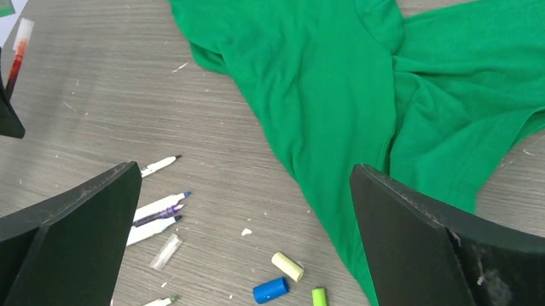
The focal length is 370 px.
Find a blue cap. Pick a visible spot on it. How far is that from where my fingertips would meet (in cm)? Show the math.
Where the fingertips would meet: pixel (242, 172), depth ≈ 14.9 cm
Blue cap: pixel (273, 289), depth ≈ 33.2 cm
Forward = object depth − fingertip depth = 33.2 − 14.9 = 18.3 cm
Right of the fingertips ≈ 2.5 cm
Down from the fingertips ≈ 12.8 cm
Total distance = √(forward² + right² + down²) = √(18.3² + 2.5² + 12.8²) = 22.5 cm
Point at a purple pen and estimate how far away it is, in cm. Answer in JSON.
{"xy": [170, 210], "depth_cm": 41.1}
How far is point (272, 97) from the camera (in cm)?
38.2
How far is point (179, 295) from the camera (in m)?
0.38
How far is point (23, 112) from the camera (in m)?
0.59
